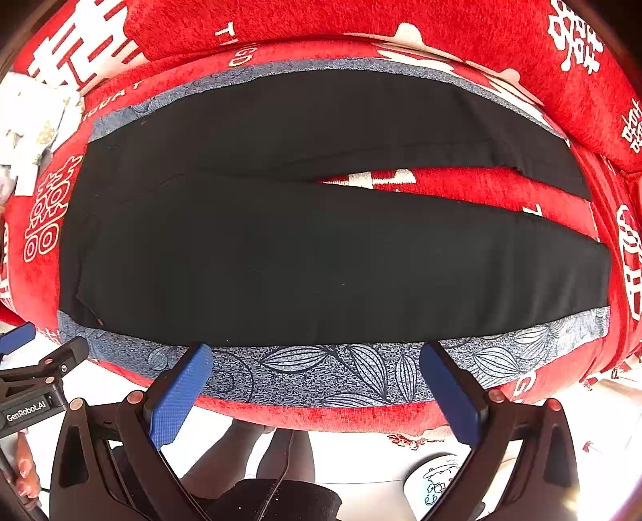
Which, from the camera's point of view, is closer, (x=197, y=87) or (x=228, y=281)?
(x=228, y=281)

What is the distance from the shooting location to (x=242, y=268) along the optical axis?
17.6cm

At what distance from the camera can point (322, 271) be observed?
0.584ft

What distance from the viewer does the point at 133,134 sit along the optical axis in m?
0.221

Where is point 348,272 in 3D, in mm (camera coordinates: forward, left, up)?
(178, -24, 1)

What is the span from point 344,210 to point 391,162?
6.7 centimetres

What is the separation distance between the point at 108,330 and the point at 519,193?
459 mm

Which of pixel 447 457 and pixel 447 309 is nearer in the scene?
pixel 447 309

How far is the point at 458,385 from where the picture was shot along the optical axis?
71 millimetres

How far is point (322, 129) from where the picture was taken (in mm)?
197

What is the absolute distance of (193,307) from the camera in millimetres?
176

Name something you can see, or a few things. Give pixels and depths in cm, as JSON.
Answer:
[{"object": "pants", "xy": [321, 256], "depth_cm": 17.8}]

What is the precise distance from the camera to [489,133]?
0.188 meters

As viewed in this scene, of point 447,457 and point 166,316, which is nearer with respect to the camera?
point 166,316

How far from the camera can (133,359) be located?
0.588 feet

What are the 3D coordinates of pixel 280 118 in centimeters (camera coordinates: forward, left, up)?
(20.1, 3.2, 14.7)

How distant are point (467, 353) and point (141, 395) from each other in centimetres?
21.9

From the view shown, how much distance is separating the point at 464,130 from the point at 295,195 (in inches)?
7.56
